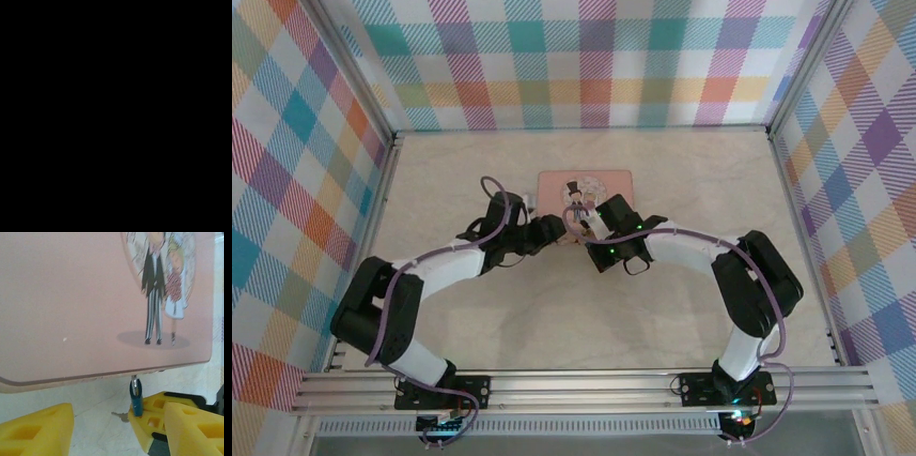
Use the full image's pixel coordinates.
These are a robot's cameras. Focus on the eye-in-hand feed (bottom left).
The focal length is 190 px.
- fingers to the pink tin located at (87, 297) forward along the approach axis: 0.017 m
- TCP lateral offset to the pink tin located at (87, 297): Left by 0.014 m
